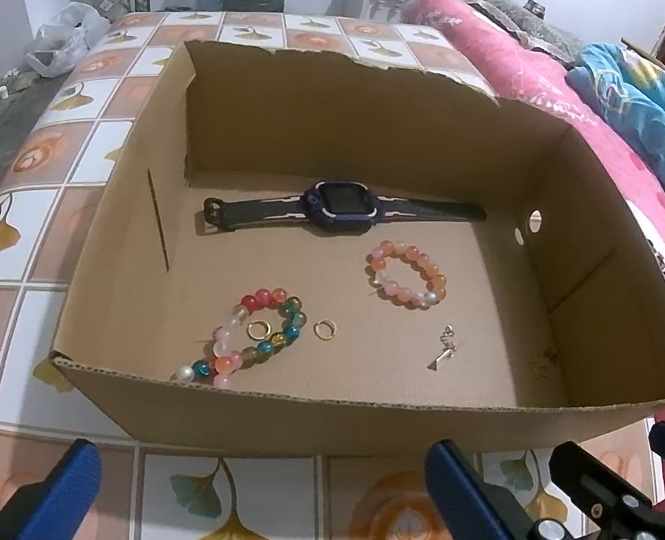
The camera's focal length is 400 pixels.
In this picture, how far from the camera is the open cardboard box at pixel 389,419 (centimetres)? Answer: 12.7 cm, roughly.
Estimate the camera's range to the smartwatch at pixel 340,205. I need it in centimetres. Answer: It's about 28.9 cm away.
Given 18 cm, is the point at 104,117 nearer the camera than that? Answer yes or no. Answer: No
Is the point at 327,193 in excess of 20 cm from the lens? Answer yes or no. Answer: Yes
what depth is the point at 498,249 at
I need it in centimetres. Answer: The point at 498,249 sits about 32.5 cm away.
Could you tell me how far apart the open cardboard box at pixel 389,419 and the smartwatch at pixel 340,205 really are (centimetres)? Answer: Roughly 18.9 cm in a straight line.
